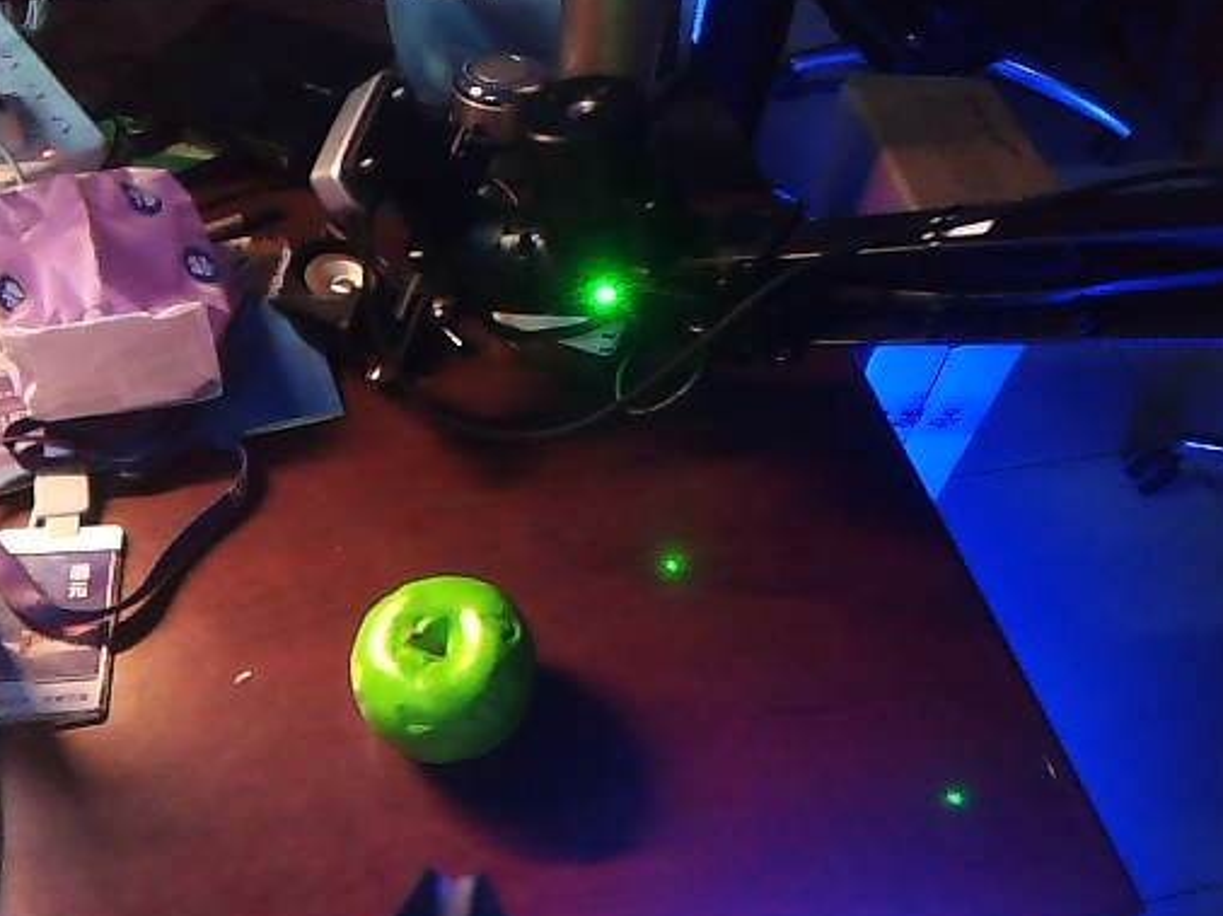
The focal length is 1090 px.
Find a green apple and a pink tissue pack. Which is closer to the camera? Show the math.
Green apple: at (445, 648), depth ≈ 47.1 cm
Pink tissue pack: at (112, 281), depth ≈ 55.4 cm
Depths: 47.1 < 55.4
Closer: green apple
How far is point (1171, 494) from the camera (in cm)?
162.6
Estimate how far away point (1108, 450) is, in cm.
167.1
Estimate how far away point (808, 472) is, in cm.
62.5
